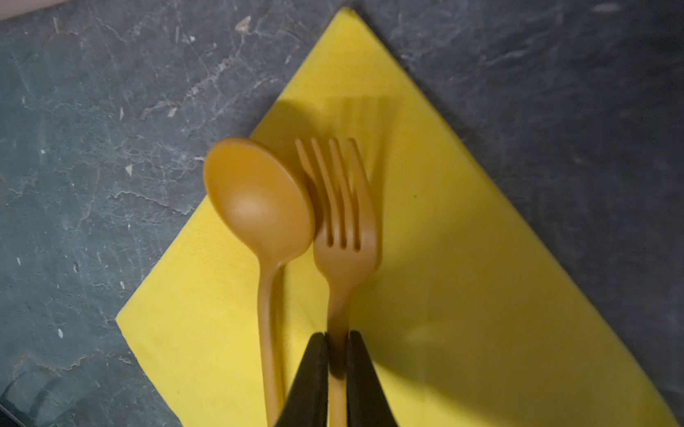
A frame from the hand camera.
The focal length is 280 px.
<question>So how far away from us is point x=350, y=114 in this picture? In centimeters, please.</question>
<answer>8.2 cm</answer>
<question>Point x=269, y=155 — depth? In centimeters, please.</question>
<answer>7.8 cm</answer>
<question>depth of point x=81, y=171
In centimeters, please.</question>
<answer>14.6 cm</answer>
